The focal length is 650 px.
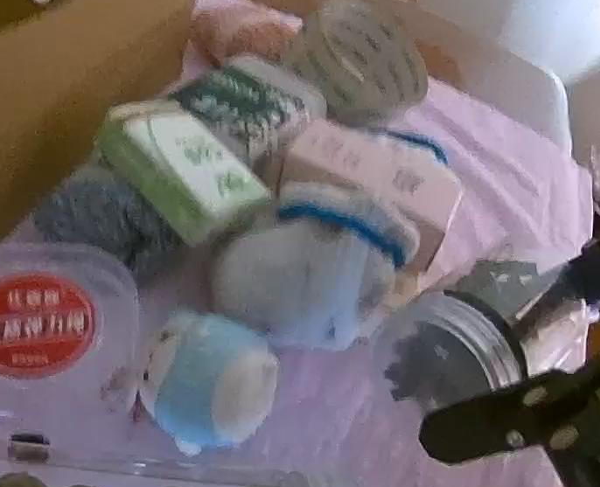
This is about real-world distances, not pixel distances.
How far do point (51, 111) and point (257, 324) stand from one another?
12.3 centimetres

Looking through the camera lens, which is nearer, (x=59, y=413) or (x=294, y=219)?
(x=59, y=413)

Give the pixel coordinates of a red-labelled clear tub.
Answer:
(37, 323)

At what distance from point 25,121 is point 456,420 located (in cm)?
19.0

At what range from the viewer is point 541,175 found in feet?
1.50

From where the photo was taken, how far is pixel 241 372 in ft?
0.69

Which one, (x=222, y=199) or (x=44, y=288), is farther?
(x=222, y=199)

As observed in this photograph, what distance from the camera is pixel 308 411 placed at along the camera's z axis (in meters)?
0.26

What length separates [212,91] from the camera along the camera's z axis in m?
0.33

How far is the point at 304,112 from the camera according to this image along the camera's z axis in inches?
13.44

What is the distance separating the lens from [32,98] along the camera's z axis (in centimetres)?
23.7

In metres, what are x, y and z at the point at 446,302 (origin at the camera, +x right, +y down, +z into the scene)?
(0.047, 0.017, 0.202)

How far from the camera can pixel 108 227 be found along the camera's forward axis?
0.809 ft

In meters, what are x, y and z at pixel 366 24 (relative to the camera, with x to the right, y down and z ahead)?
(0.049, -0.143, 0.412)

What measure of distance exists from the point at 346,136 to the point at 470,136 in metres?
0.18

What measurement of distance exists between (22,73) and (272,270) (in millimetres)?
119

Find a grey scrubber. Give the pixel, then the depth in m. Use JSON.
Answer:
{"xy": [102, 210], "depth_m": 0.245}

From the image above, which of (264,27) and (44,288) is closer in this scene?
(44,288)

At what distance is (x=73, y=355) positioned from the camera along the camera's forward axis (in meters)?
0.20
